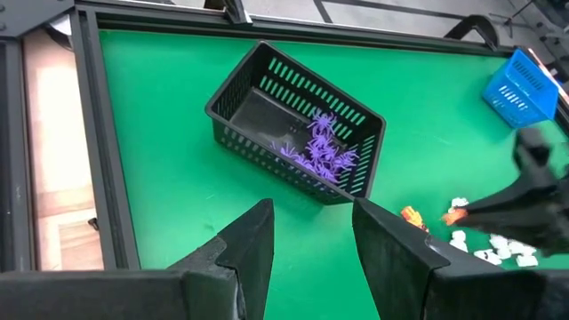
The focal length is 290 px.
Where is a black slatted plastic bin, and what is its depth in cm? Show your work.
Pixel: (298, 133)
Opposite edges: (273, 173), (330, 83)
Size in the image = √((330 − 273)² + (173 − 83)²) = 107 px
Actual size ≈ 10.7 cm
Depth = focal length × actual size / size in the image = 290 × 10.7 / 107 = 29.0 cm
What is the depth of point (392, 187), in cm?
34.0
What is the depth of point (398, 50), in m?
0.500
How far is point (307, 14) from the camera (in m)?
1.909
